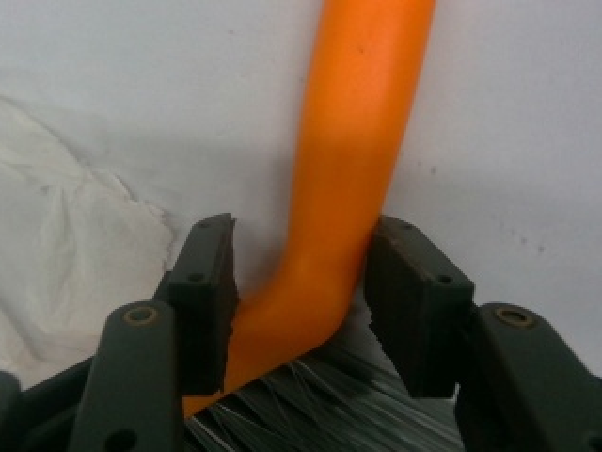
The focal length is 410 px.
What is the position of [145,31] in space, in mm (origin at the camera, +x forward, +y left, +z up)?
(100, 40, 50)

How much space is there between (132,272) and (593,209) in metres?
0.12

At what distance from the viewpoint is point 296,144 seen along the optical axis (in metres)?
0.10

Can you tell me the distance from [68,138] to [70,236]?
0.03 metres

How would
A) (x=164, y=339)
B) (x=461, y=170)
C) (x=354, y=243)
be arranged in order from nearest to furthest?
1. (x=164, y=339)
2. (x=354, y=243)
3. (x=461, y=170)

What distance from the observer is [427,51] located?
0.10 m

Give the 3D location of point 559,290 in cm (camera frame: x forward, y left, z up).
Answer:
(11.1, -6.6, -1.7)

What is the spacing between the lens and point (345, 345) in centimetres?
11.2

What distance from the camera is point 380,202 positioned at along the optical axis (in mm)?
86

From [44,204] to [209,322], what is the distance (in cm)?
7.0

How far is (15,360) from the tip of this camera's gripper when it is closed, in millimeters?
89

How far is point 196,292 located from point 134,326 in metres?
0.01

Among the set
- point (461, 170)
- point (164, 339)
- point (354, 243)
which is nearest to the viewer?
point (164, 339)

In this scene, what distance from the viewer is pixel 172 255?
10.7 centimetres

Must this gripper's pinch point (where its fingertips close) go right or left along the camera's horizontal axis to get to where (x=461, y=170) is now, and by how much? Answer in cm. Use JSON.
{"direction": "right", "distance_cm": 4.1}

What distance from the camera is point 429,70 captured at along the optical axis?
103 mm

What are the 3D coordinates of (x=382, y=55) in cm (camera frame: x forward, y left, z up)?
(8.8, -1.7, 3.6)

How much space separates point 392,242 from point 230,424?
0.226 feet

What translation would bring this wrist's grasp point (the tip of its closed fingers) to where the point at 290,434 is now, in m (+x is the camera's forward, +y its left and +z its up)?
(0.001, 0.002, -0.051)

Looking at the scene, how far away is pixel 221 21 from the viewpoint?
10.0cm

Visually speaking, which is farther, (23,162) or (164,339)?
(23,162)

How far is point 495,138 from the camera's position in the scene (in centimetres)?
10.5

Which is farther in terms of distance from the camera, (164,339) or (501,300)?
(501,300)

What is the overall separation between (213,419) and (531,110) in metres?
0.11

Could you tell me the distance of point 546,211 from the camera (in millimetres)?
108

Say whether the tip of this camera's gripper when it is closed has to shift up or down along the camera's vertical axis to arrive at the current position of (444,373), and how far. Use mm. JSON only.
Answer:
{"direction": "down", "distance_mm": 19}

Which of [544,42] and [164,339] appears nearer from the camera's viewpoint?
[164,339]
